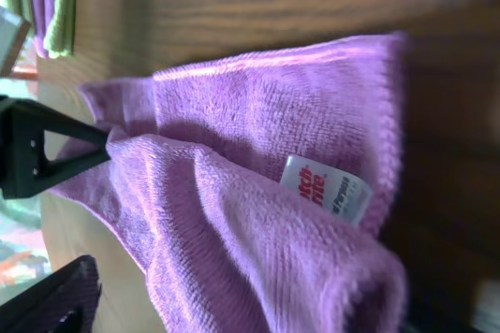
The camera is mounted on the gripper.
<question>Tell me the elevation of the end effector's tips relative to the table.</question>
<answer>About 3.5cm.</answer>
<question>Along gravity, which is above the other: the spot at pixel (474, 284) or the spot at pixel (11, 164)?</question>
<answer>The spot at pixel (11, 164).</answer>
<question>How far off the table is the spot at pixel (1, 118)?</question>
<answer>About 8.4cm.</answer>
